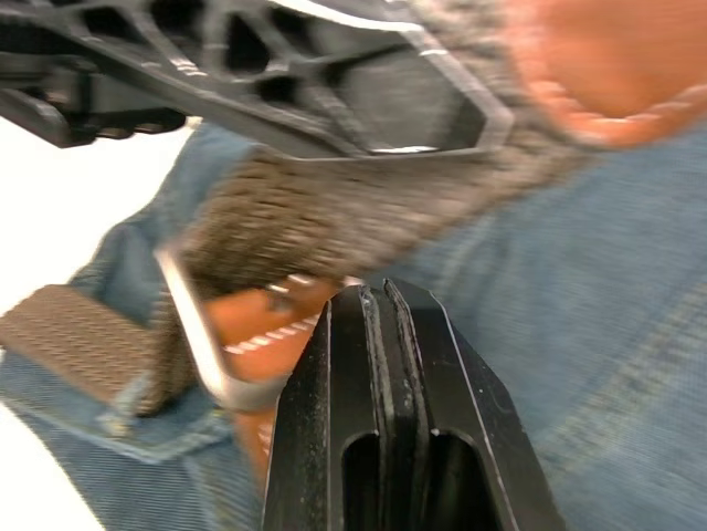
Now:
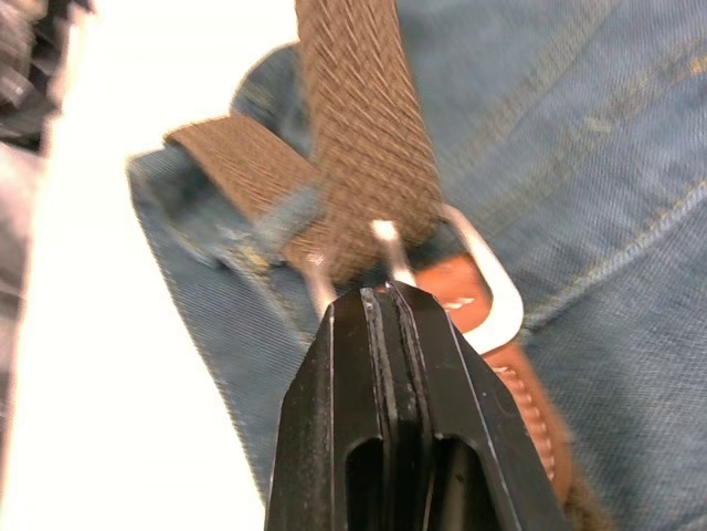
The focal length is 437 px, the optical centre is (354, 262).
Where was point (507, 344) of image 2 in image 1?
hidden
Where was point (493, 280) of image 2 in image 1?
hidden
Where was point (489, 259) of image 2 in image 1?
hidden
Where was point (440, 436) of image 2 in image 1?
on the gripper
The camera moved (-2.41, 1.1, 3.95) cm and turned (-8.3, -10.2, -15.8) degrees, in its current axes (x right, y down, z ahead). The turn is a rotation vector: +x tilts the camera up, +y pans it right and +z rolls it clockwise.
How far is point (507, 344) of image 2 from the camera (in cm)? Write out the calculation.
Same point in image 1: hidden, so can't triangulate
Depth by eye ≈ 9.7 cm
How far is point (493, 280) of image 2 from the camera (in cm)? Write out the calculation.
Same point in image 1: hidden, so can't triangulate
Depth by eye ≈ 10.4 cm
